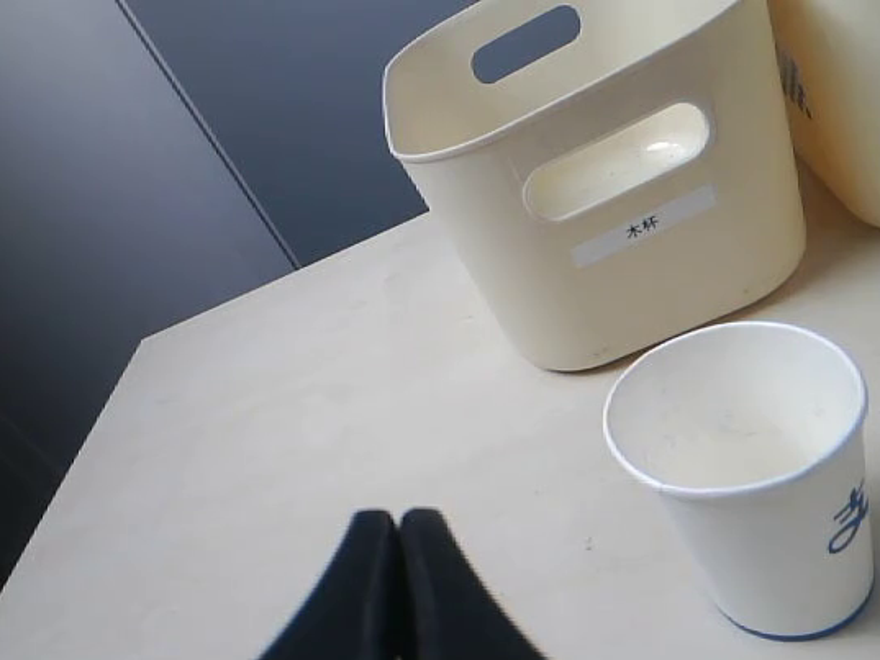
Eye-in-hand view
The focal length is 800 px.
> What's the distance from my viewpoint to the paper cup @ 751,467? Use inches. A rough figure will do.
Approximately 12 inches.
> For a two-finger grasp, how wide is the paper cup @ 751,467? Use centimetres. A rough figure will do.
Somewhere near 7 centimetres.
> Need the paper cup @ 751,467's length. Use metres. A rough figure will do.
I'd put the paper cup @ 751,467 at 0.11 metres.
